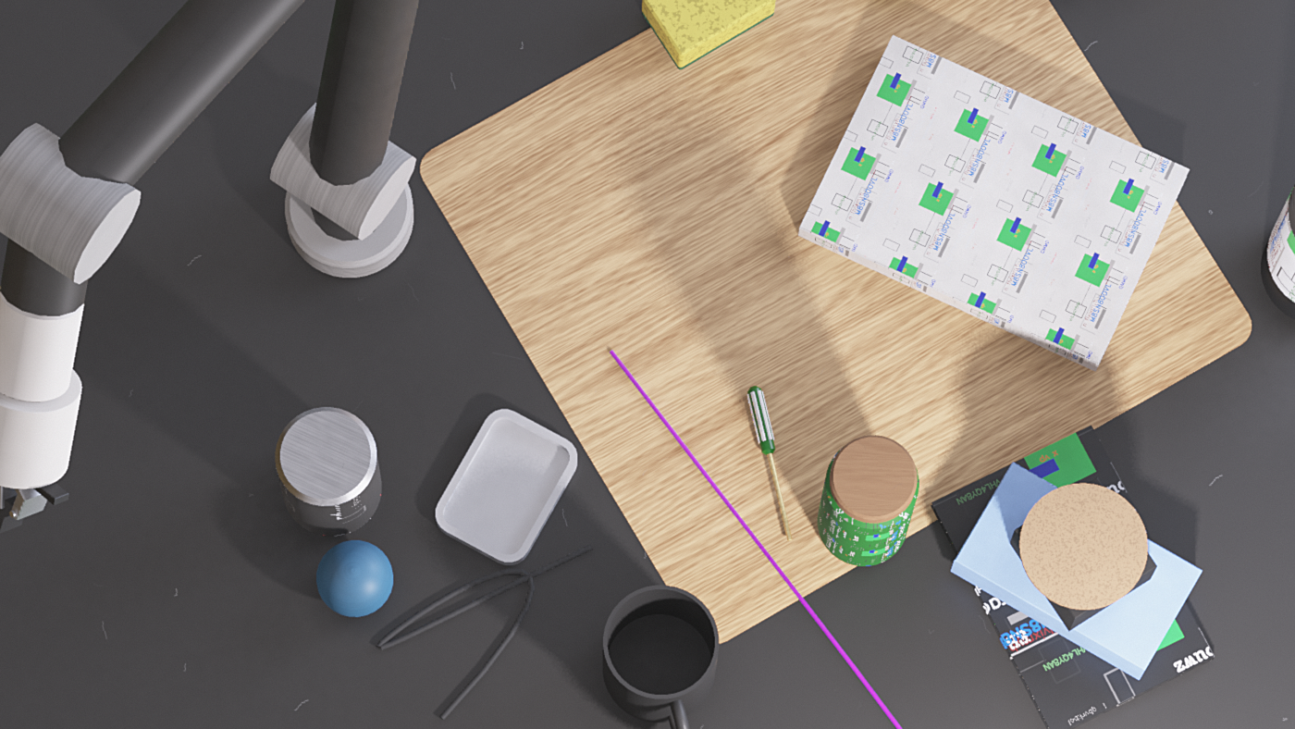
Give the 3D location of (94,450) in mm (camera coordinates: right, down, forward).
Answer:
(-414, 65, 3872)

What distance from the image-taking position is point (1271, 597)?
385.7cm

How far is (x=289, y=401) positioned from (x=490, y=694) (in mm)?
270

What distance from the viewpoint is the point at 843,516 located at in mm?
3729

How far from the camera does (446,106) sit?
12.937ft

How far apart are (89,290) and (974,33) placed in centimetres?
70.3

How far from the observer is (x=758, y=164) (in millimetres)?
3934

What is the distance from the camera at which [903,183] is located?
3.91 meters

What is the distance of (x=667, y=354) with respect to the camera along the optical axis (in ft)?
12.78

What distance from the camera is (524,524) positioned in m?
3.86

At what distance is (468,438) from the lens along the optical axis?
387.9 cm

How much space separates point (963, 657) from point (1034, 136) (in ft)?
1.32

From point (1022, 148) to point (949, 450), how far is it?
0.783 feet

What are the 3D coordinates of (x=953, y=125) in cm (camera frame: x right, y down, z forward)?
(23.2, -18.1, 392.2)

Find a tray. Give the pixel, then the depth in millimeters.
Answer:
(506, 487), 3867 millimeters

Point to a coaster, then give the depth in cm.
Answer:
(1083, 546), 375.8 cm
